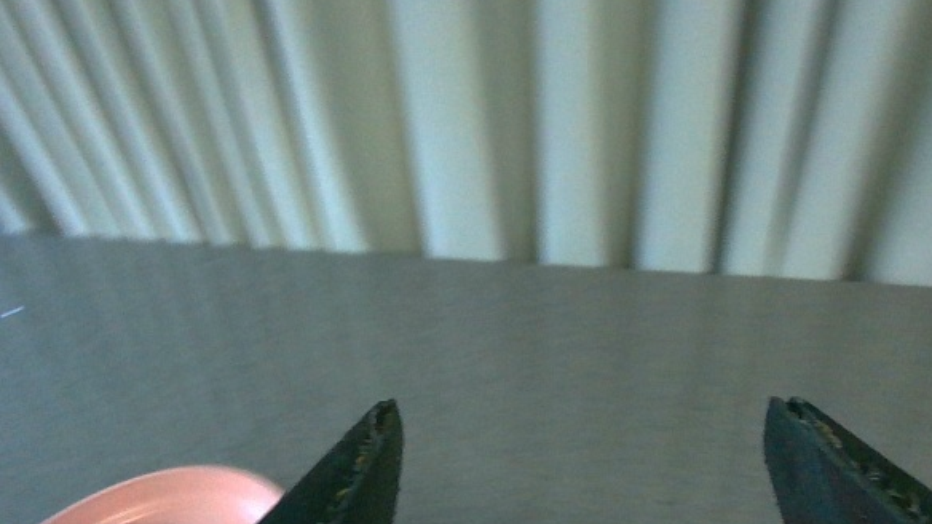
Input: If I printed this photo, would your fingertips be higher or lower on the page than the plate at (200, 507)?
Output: Higher
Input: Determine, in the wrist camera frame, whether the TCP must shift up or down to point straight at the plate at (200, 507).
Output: Down
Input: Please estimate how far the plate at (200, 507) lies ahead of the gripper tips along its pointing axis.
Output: Approx. 200 millimetres
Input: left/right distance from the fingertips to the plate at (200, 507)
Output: Left 210 millimetres
